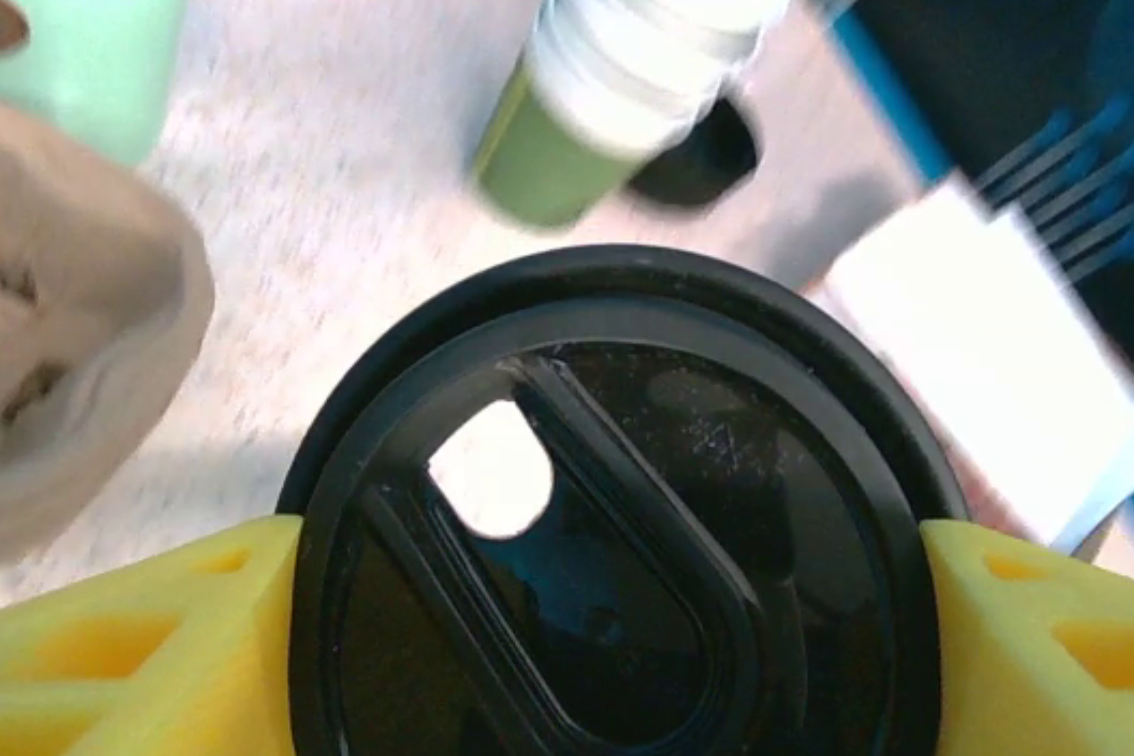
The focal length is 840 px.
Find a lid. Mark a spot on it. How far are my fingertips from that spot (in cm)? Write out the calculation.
Where the fingertips would meet: pixel (612, 570), depth ≈ 9.3 cm
Lid: pixel (714, 606), depth ≈ 9.2 cm
Ahead = object depth − fingertip depth = 9.2 − 9.3 = -0.1 cm
Right of the fingertips ≈ 1.1 cm
Down from the fingertips ≈ 0.4 cm
Distance = √(ahead² + right² + down²) = √((-0.1)² + 1.1² + 0.4²) = 1.2 cm
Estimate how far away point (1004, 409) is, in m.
0.521
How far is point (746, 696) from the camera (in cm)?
8.9
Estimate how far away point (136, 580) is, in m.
0.075
